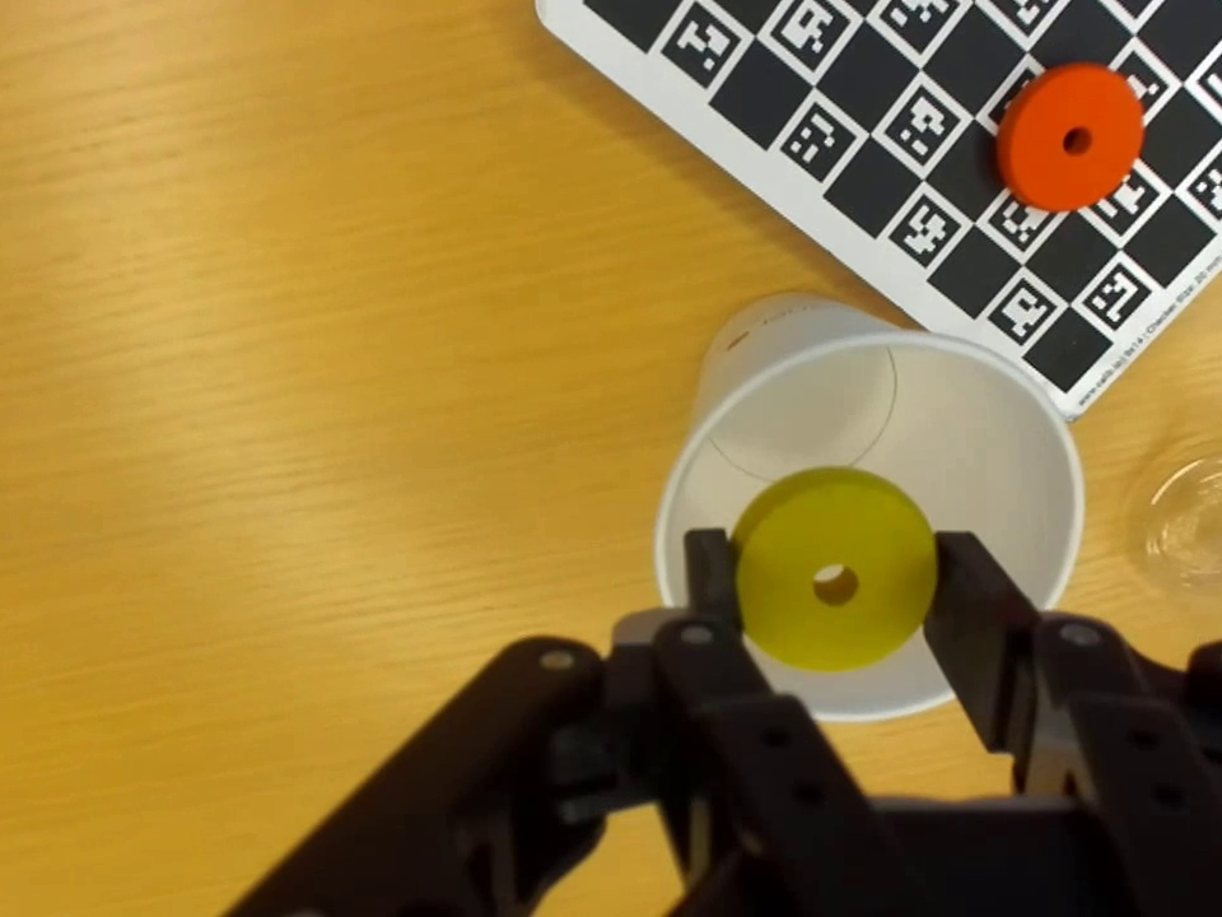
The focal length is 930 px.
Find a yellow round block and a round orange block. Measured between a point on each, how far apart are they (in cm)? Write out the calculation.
Yellow round block: at (833, 533), depth ≈ 16.2 cm
Round orange block: at (1071, 125), depth ≈ 24.4 cm
Offset in the image plane ≈ 12.7 cm
Depth offset = 24.4 − 16.2 = 8.2 cm
Total distance = √(offset in the image plane² + depth offset²) = √(12.7² + 8.2²) = 15.1 cm
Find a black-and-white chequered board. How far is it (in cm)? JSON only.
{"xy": [839, 97], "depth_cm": 24.8}
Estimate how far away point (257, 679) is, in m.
0.34
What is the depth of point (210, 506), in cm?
31.0
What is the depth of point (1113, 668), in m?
0.12
